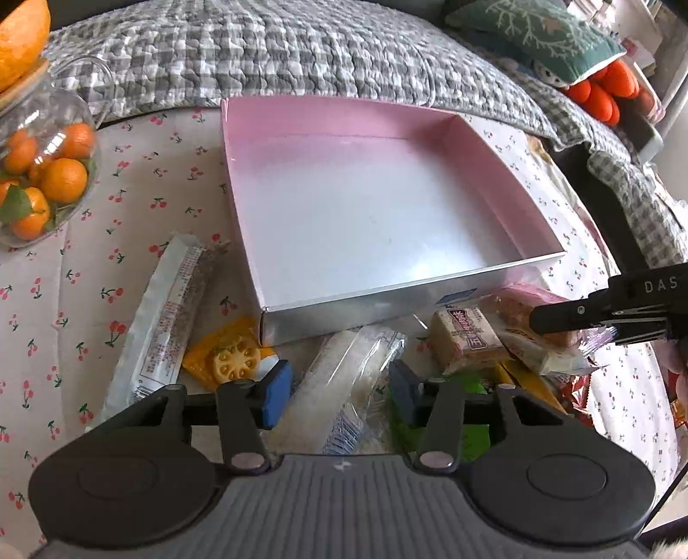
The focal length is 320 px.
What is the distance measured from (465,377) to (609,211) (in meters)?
0.645

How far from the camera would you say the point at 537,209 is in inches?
9.53

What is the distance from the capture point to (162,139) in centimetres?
23.9

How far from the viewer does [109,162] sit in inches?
8.55

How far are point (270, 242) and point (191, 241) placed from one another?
0.176ft

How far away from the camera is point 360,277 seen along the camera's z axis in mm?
213

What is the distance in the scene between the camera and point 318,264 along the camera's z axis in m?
0.211

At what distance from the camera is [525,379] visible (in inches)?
6.76

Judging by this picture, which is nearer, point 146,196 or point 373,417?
point 373,417

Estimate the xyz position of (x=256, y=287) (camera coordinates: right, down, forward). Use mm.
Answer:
(-37, -2, 138)

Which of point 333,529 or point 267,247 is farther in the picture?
point 267,247

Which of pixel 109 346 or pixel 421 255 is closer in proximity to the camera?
pixel 109 346

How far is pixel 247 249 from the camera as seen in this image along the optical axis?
0.480 feet

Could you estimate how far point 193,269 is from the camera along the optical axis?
0.165 meters

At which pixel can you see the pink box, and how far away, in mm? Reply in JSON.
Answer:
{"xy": [336, 115], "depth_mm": 264}

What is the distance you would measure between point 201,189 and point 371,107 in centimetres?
17.2

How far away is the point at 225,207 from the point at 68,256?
5.16 inches

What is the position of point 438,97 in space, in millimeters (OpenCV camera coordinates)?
(126, -250, 343)
